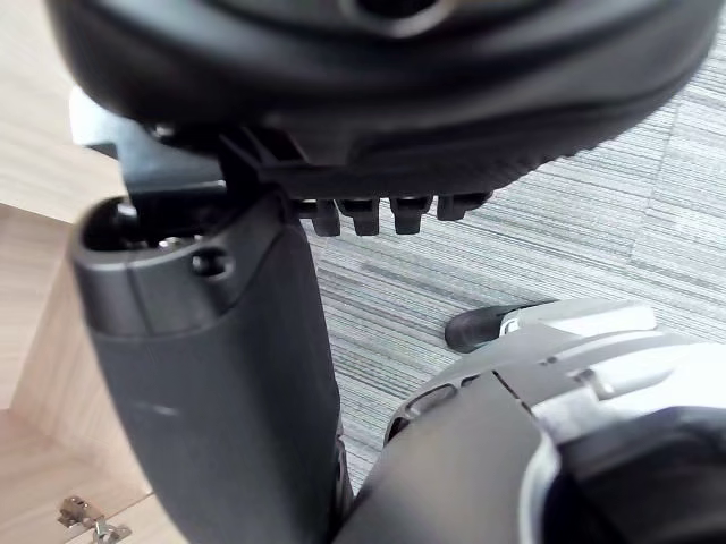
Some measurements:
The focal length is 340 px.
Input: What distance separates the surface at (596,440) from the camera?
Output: 2.9 inches or so.
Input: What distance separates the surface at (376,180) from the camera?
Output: 2.8 inches or so.
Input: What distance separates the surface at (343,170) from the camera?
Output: 2.6 inches or so.
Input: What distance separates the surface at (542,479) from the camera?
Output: 2.7 inches or so.
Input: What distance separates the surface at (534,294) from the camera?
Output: 22.1 inches or so.
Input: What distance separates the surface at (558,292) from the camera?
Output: 21.8 inches or so.
